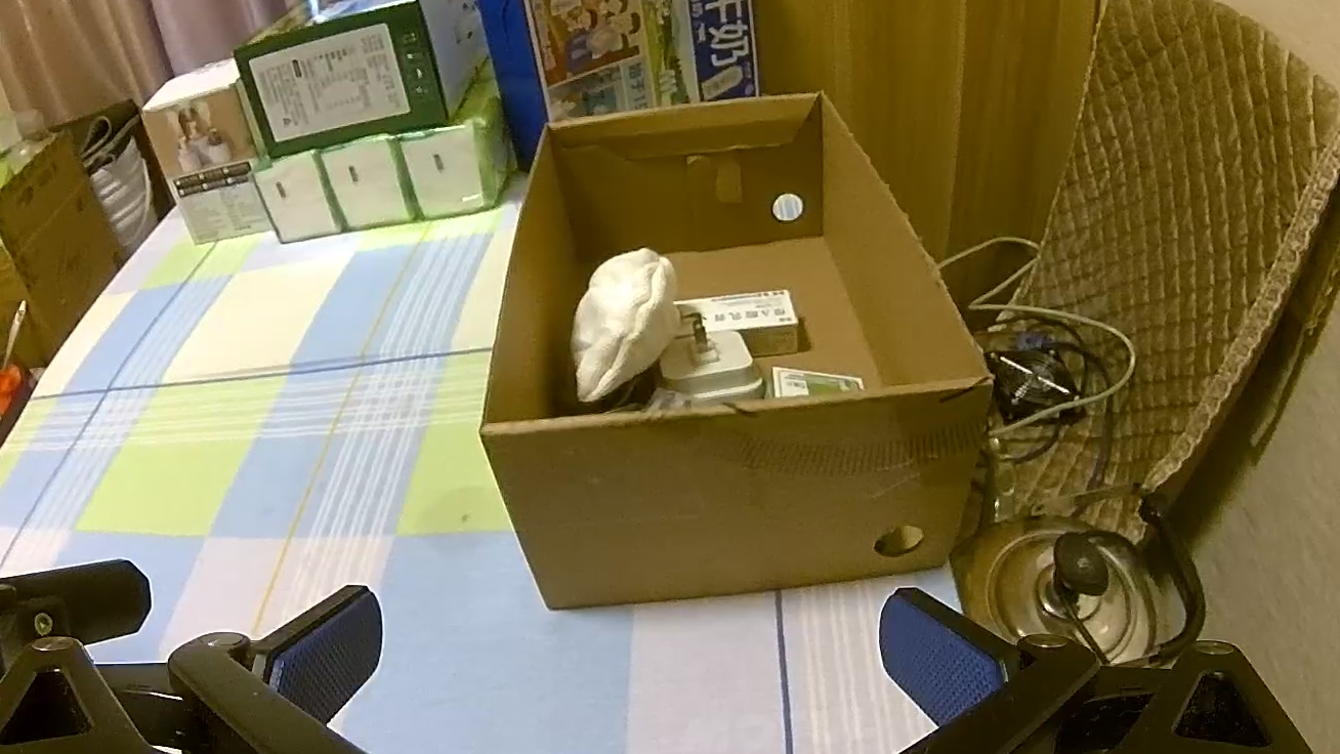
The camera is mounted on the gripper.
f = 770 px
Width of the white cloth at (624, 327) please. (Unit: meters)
Approx. 0.061 m.

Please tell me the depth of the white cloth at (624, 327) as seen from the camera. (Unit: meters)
Approx. 0.416 m.

